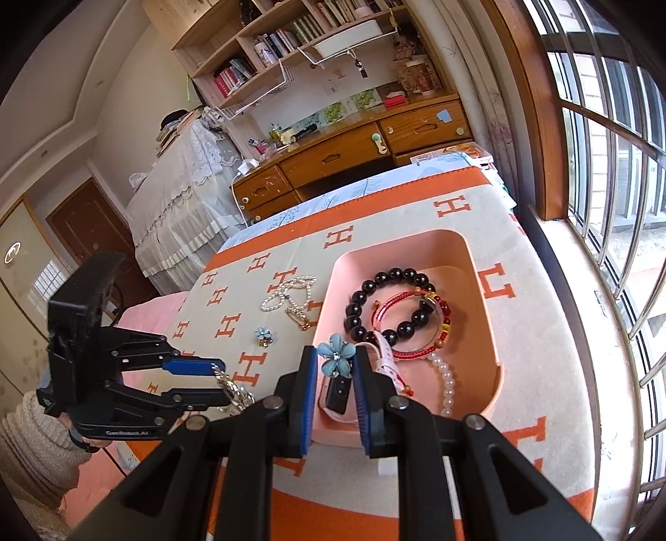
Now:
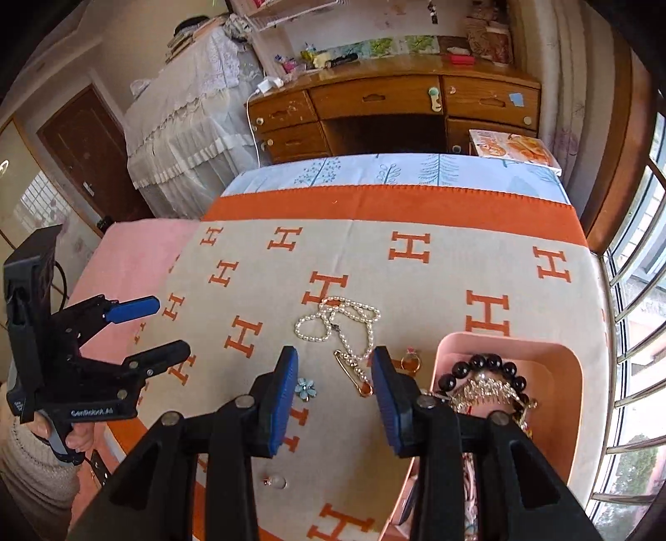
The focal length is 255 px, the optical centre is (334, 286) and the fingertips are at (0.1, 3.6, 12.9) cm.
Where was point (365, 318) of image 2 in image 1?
[306, 283]
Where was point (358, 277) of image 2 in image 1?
[303, 265]
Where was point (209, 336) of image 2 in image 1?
[205, 335]
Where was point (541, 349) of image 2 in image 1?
[428, 239]
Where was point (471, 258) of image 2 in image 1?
[382, 226]
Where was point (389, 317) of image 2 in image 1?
[323, 277]
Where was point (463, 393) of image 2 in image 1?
[371, 300]
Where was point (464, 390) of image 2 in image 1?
[373, 299]
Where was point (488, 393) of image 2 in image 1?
[395, 295]
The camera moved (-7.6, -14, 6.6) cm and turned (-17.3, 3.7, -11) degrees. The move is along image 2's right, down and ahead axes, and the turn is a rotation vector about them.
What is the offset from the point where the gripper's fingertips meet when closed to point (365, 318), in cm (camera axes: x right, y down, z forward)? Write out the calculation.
Same point in image 1: (306, 283)
Lens distortion: small
Corrected for the turn = (306, 283) rotated by (17.3, -3.7, 11) degrees = (296, 196)
Disparity in y = 196 − 318 = -122 px
Pixels from centre = 196 − 286 = -90 px
Depth = (focal length × move down − pixels from centre × move ahead) / disparity = (255 × (-14) − (-90) × 6.6) / (-122) = (-3570 − (-594)) / (-122) = -2976 / (-122) = 24.4 cm
Right of the camera = (x − centre x) × depth / focal length = (365 − 334) × 24.4 / 255 = 3.0 cm
Down from the camera = (y − centre y) × depth / focal length = (318 − 286) × 24.4 / 255 = 3.1 cm
From the fingertips = (right, down, depth) − fingertips = (3.0, 3.1, 24.4) − (0.1, 3.6, 12.9) = (2.9, -0.5, 11.5) cm
Would closing now pinch that exact spot? no
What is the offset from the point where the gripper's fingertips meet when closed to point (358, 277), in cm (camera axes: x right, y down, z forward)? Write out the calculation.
Same point in image 1: (303, 265)
Lens distortion: small
Corrected for the turn = (303, 265) rotated by (17.3, -3.7, 11) degrees = (296, 175)
Disparity in y = 175 − 277 = -102 px
Pixels from centre = 175 − 286 = -111 px
Depth = (focal length × move down − pixels from centre × move ahead) / disparity = (255 × (-14) − (-111) × 6.6) / (-102) = (-3570 − (-732.6)) / (-102) = -2837.4 / (-102) = 27.8 cm
Right of the camera = (x − centre x) × depth / focal length = (358 − 334) × 27.8 / 255 = 2.6 cm
Down from the camera = (y − centre y) × depth / focal length = (277 − 286) × 27.8 / 255 = -1.0 cm
From the fingertips = (right, down, depth) − fingertips = (2.6, -1.0, 27.8) − (0.1, 3.6, 12.9) = (2.5, -4.6, 14.9) cm
Would closing now pinch that exact spot? no
